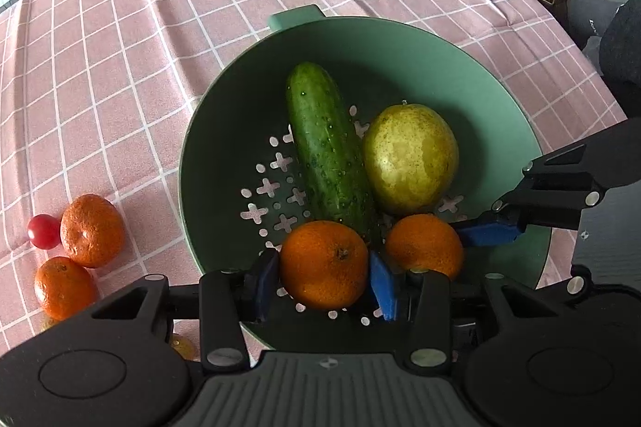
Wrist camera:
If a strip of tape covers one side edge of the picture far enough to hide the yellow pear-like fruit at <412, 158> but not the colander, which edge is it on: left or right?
right
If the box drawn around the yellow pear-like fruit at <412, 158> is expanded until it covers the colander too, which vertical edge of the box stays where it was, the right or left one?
right
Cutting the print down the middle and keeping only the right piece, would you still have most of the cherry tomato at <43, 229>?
no
